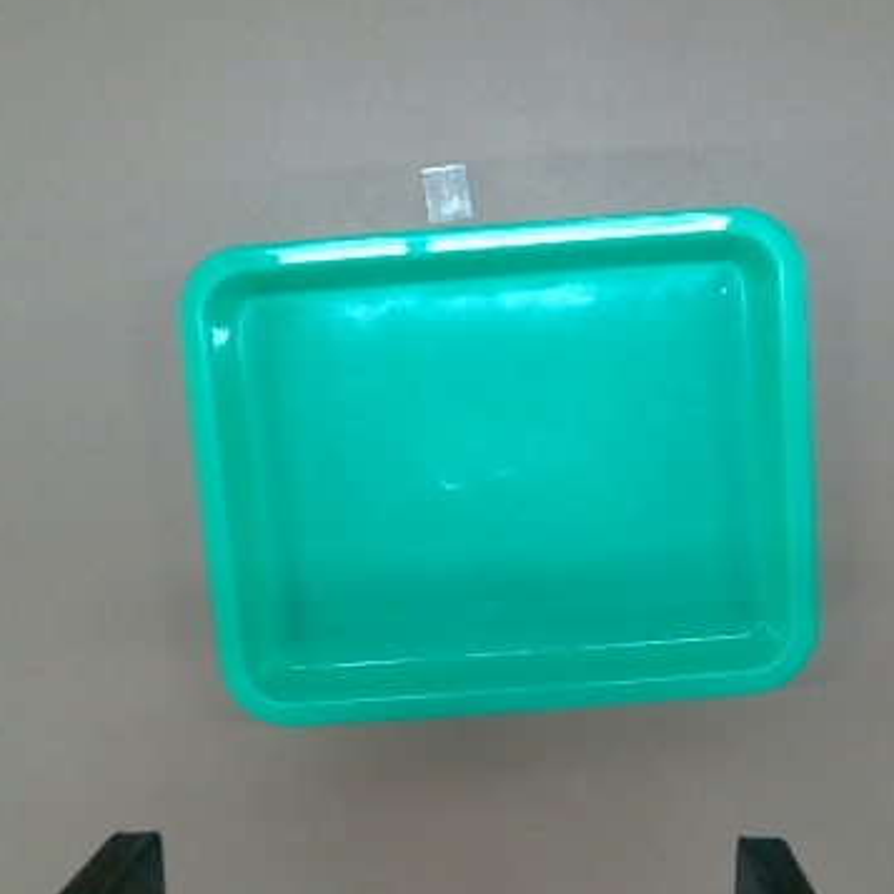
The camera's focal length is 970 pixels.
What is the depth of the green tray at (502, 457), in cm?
52.2
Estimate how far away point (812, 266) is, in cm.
53.6
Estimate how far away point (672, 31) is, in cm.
52.0
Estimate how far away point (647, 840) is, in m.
0.581
